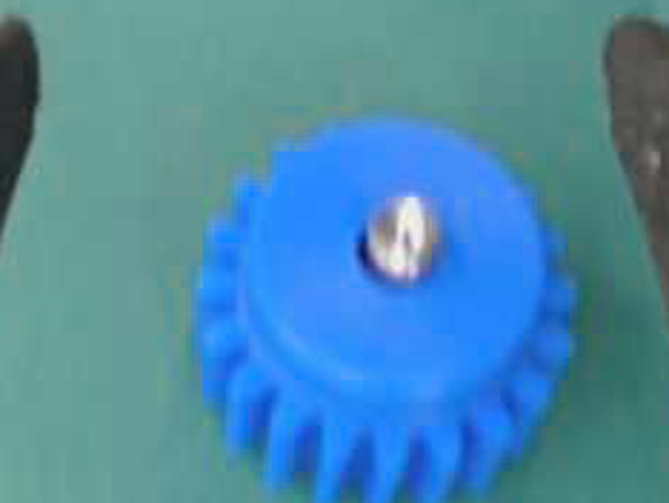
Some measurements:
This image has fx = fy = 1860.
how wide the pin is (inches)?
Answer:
About 0.5 inches.
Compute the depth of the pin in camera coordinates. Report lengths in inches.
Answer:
Approximately 11.8 inches.
